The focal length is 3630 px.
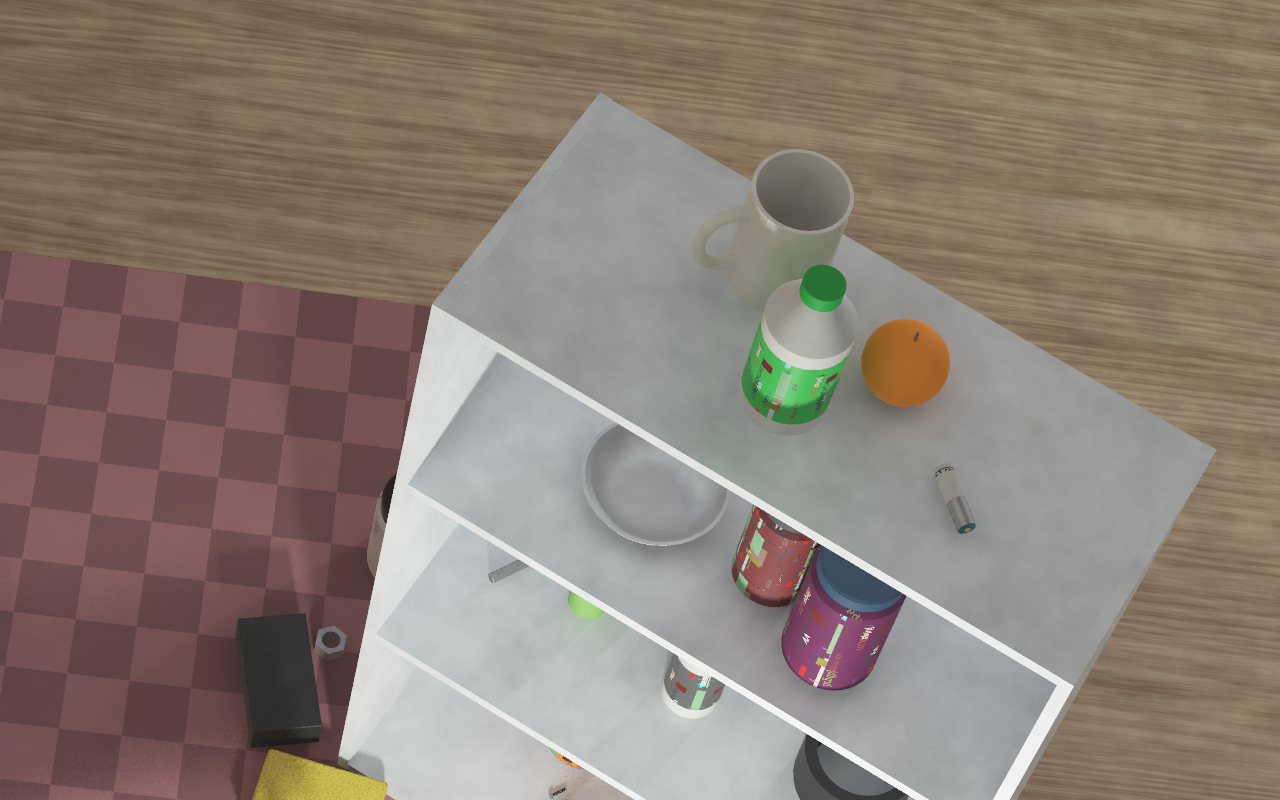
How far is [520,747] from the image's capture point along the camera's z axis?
126.02 inches

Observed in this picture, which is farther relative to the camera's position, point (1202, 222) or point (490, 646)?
point (1202, 222)

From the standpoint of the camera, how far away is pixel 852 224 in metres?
4.54

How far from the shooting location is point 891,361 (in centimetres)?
253.9

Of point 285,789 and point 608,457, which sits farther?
point 285,789

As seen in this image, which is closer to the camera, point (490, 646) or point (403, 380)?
point (490, 646)

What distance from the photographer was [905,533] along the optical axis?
252.6 cm

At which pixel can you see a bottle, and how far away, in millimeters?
[799, 353], 2468 millimeters

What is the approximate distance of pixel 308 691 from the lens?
10.405 feet

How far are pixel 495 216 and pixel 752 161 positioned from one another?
34.5cm

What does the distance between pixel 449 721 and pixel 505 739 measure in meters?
0.05

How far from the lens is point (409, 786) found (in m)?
3.16

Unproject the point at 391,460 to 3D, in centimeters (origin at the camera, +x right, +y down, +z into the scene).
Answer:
(-22.9, 5.6, 334.8)

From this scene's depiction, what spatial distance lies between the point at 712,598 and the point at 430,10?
1.99m

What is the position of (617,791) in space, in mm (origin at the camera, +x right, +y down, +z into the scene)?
(-20, 345, 3194)

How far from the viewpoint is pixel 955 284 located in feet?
14.81

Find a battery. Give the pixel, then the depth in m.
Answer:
(954, 498), 2.532 m

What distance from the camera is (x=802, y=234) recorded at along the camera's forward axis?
2521 millimetres

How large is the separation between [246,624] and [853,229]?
152.8cm
